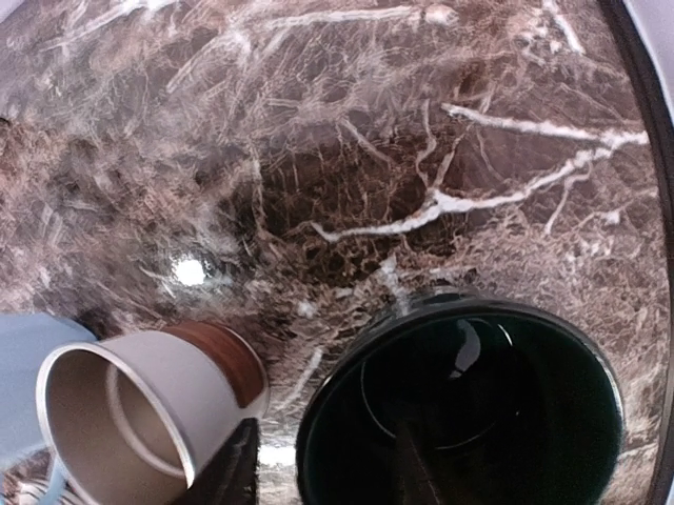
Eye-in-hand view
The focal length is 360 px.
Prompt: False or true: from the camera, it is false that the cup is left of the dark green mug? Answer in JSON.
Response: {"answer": "false"}

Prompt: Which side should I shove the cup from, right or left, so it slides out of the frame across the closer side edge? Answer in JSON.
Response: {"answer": "right"}

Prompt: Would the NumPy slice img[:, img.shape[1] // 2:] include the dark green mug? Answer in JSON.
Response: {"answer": "yes"}

